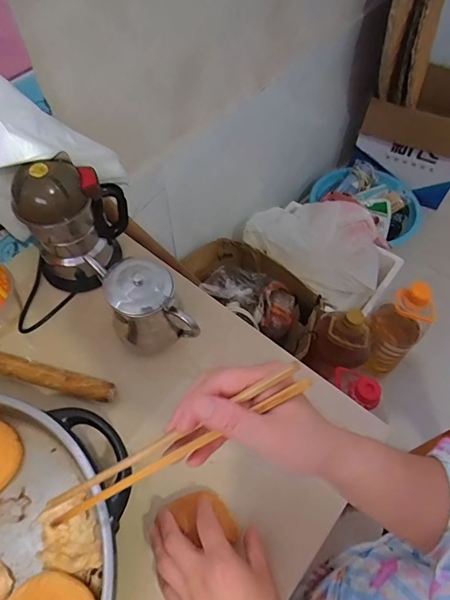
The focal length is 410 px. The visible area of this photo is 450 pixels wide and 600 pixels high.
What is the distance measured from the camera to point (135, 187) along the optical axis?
0.842 metres

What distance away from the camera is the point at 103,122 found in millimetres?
713

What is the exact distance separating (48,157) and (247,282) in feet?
2.639

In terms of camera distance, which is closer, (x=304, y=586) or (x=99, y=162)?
(x=304, y=586)

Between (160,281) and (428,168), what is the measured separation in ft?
5.638

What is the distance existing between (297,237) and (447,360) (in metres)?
0.834

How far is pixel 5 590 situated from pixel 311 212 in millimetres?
1136

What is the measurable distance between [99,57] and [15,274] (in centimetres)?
36.2

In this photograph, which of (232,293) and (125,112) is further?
(232,293)

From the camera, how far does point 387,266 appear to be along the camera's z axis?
133.4cm

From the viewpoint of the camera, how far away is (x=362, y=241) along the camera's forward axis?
1.245m

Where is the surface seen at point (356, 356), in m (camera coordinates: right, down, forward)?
(0.329, 0.141, 1.017)

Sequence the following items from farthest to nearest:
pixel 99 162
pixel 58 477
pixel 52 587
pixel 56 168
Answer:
pixel 99 162 → pixel 56 168 → pixel 58 477 → pixel 52 587

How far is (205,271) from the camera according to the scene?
1213mm

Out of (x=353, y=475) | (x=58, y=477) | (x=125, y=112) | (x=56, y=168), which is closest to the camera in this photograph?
(x=353, y=475)

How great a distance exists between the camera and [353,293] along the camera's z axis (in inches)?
51.27

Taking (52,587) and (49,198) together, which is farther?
(49,198)

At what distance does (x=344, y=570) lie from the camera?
0.491 m

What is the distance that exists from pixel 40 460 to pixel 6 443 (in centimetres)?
4.0

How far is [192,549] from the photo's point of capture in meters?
0.393

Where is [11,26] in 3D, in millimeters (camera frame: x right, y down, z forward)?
(-249, -320, 475)

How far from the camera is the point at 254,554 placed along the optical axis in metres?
0.413

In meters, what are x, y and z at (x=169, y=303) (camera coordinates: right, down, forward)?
(-0.067, 0.005, 0.487)
